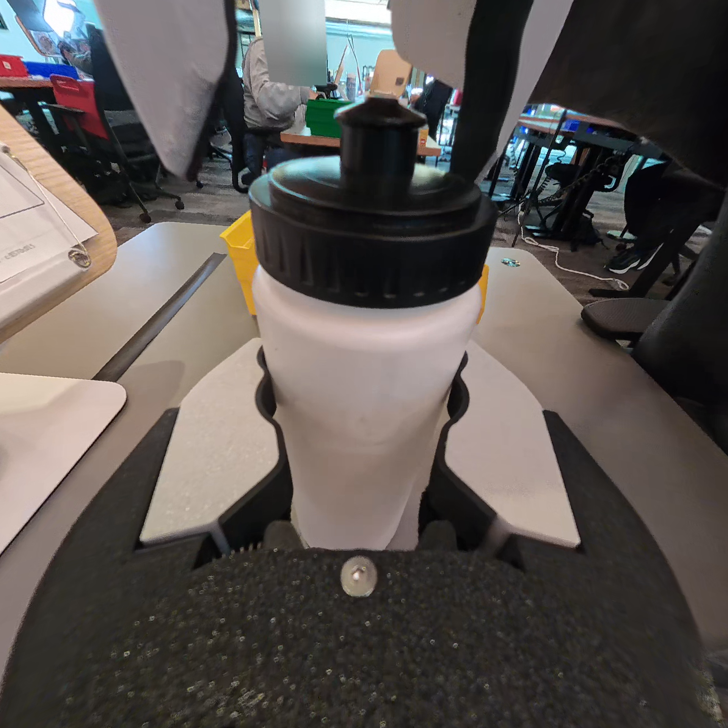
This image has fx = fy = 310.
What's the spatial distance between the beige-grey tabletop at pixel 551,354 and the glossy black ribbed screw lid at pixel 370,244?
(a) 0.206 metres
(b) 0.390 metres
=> b
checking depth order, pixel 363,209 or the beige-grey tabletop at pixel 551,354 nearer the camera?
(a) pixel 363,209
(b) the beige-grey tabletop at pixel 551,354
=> a
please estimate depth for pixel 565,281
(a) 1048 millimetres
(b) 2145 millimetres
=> b
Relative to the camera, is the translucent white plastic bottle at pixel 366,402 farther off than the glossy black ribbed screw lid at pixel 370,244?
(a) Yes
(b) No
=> a
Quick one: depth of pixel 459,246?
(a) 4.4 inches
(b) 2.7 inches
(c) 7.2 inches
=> b
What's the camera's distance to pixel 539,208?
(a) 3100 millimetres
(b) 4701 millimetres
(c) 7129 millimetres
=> a
